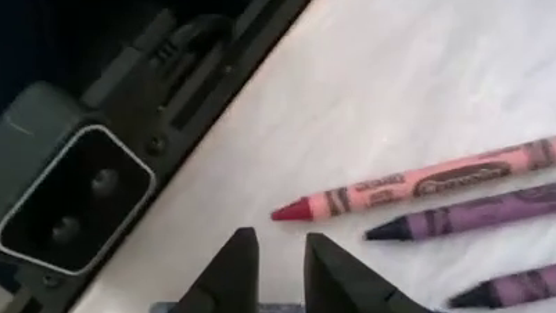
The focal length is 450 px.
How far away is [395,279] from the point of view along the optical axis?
0.488ft

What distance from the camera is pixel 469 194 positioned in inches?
6.02

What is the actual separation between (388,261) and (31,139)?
114mm

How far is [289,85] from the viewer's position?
182 millimetres

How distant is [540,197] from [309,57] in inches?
3.74

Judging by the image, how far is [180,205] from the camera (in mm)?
164

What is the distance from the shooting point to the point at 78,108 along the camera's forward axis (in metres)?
0.116

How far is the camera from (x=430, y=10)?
7.36 inches

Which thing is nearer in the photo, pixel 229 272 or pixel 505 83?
pixel 229 272

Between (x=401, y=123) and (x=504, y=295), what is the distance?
0.067m

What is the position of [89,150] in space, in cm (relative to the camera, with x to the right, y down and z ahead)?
(-5.1, -0.2, 11.8)

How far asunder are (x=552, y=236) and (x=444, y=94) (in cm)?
6.0

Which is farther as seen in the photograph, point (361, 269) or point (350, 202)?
point (350, 202)

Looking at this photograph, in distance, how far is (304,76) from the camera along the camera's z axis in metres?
0.183

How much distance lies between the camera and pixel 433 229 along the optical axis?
0.148 metres

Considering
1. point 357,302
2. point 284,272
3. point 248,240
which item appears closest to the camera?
point 357,302

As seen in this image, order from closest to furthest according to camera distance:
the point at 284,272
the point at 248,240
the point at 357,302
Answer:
1. the point at 357,302
2. the point at 248,240
3. the point at 284,272

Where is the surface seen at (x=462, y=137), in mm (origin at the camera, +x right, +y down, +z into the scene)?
(64, -6, 166)

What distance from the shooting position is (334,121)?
17.5 centimetres

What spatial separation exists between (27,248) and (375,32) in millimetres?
149

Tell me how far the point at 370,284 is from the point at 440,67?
0.124 meters

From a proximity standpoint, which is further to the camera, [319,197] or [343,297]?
[319,197]

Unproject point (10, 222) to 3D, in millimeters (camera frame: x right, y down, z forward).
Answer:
(-68, 17, 107)
